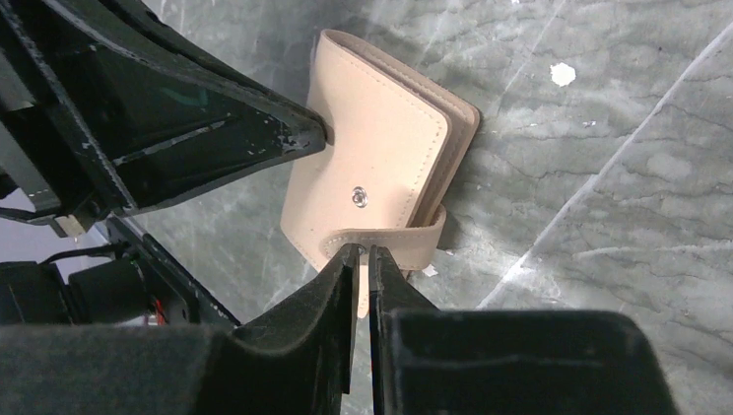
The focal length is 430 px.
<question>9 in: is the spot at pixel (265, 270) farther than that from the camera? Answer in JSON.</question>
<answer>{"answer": true}</answer>
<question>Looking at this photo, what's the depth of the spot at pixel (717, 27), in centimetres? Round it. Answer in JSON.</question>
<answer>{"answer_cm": 10}</answer>
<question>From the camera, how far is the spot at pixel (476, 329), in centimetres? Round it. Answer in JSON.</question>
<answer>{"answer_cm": 3}</answer>
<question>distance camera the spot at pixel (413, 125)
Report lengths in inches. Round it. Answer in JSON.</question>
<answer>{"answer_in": 6}</answer>
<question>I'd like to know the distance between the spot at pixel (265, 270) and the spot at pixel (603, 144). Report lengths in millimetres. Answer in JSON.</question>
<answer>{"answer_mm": 221}</answer>
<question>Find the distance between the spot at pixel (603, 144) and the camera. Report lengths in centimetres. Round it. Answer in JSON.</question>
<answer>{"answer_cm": 12}</answer>
